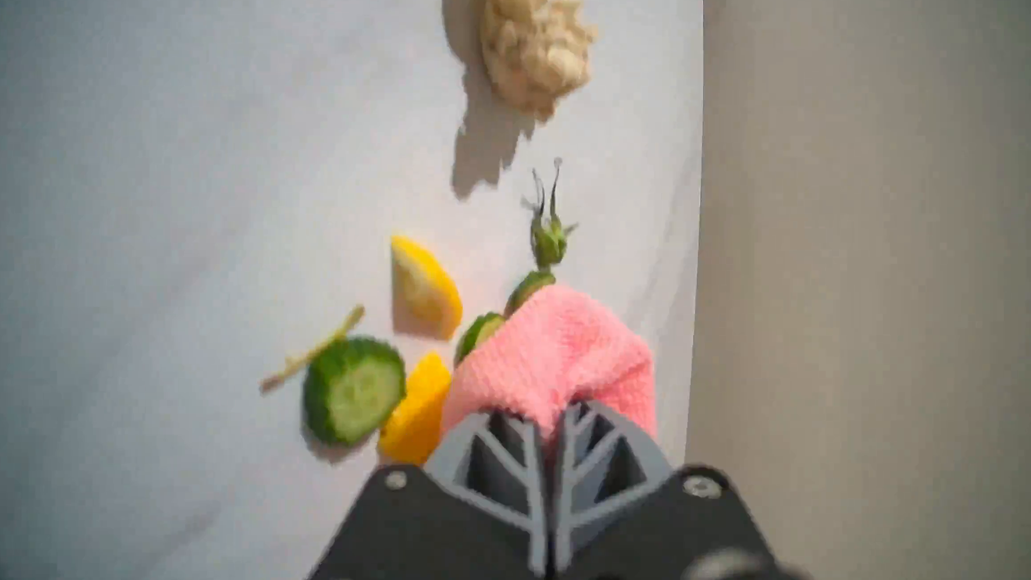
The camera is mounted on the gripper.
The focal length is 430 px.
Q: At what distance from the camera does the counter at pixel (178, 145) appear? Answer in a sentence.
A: From the lens, the counter is about 6.4 cm away.
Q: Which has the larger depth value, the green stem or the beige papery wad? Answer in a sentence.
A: Of the pair the green stem and the beige papery wad, the one farther out is the green stem.
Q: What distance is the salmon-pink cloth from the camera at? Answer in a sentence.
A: Seen from the camera, the salmon-pink cloth lies at a depth of 11.3 cm.
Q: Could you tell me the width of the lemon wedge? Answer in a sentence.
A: The true width of the lemon wedge is 1.4 cm.
